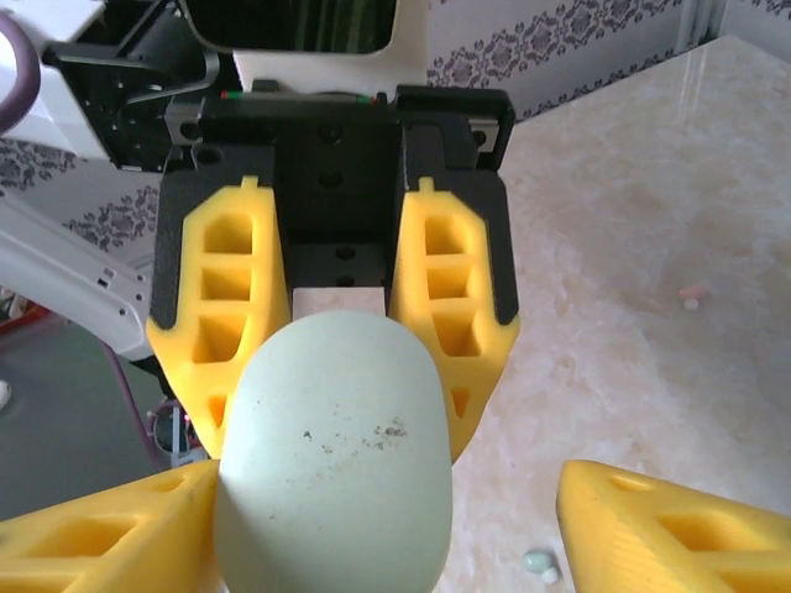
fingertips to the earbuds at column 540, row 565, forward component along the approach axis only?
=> I'd say 175 millimetres.
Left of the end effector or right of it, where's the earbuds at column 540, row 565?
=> Looks like right.
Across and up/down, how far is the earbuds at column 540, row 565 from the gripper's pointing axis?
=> Go 111 millimetres right and 269 millimetres down.
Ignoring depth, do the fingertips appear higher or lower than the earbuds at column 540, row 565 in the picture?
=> In the picture, the fingertips appear higher than the earbuds at column 540, row 565.
